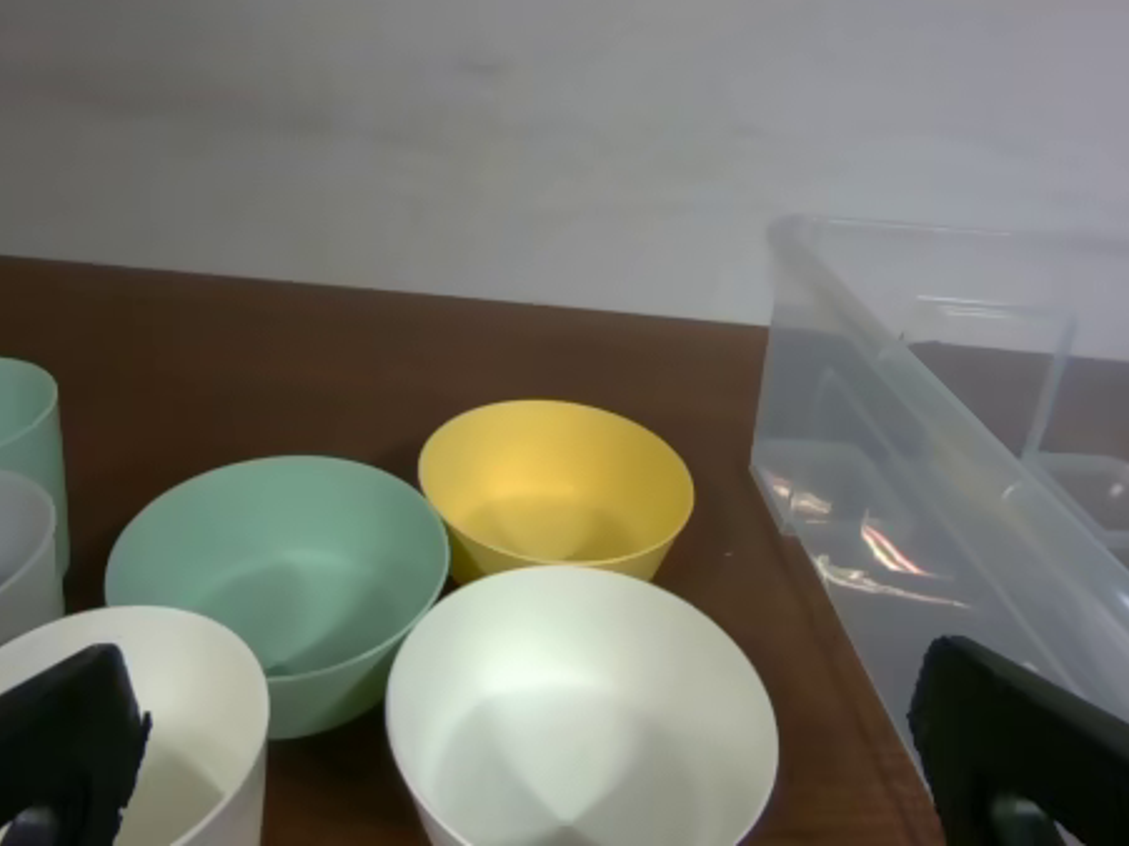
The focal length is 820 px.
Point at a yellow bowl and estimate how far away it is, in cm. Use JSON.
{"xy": [559, 486], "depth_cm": 40.9}
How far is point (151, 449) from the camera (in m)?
0.42
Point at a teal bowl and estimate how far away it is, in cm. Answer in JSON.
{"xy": [291, 546], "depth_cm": 34.8}
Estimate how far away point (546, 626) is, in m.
0.29
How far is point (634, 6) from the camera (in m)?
0.52
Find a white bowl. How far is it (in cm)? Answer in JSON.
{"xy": [587, 729], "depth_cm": 28.7}
